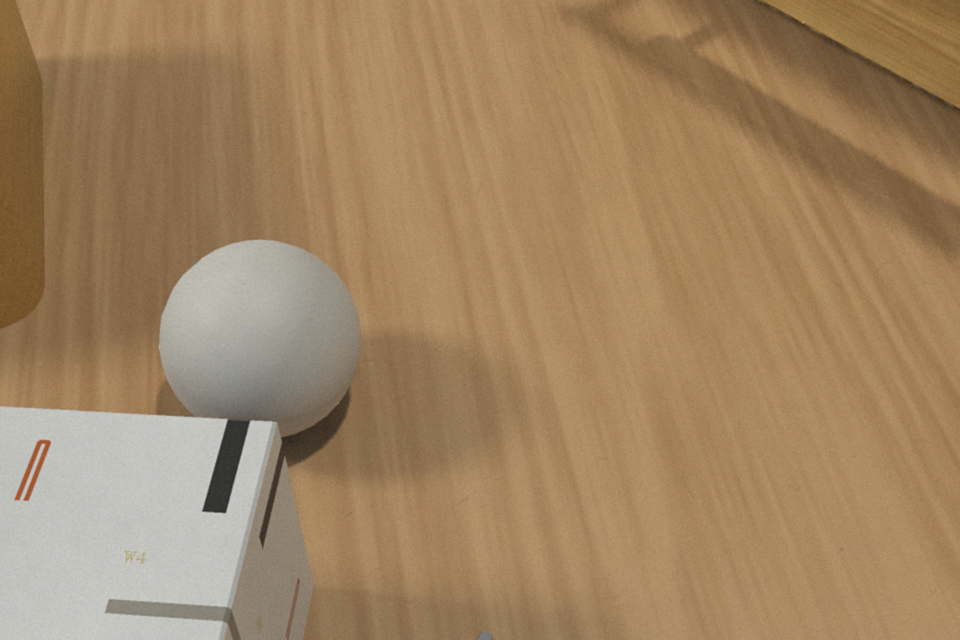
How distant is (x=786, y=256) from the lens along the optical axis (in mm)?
402

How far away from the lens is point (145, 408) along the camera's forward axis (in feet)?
1.20

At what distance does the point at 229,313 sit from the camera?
32.2cm

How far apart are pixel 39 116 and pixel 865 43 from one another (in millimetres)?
287

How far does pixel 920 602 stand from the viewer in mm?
320

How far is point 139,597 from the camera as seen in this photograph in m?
0.25

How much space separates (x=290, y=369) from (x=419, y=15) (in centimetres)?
21.3

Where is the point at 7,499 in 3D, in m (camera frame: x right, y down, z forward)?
(-0.096, 0.037, 0.265)

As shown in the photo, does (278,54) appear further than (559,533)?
Yes

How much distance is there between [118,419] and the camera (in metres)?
0.28

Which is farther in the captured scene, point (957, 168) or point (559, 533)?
point (957, 168)

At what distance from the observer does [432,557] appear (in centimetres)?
33.2

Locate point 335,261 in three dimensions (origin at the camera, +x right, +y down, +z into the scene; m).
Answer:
(-0.045, -0.018, 0.405)

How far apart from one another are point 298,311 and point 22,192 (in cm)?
12.0

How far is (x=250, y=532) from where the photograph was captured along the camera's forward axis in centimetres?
25.9

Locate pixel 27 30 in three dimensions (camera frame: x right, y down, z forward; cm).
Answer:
(-17.2, -11.0, 49.3)

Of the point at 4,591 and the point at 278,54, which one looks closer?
the point at 4,591

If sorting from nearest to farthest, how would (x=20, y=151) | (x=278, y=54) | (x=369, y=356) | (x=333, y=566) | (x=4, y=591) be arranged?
(x=4, y=591), (x=333, y=566), (x=369, y=356), (x=20, y=151), (x=278, y=54)

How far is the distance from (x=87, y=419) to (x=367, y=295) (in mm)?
130

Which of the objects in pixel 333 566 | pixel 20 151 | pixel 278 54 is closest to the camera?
pixel 333 566

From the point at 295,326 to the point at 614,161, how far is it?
0.15 meters

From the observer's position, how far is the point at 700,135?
442mm

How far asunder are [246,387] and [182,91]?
0.587 ft
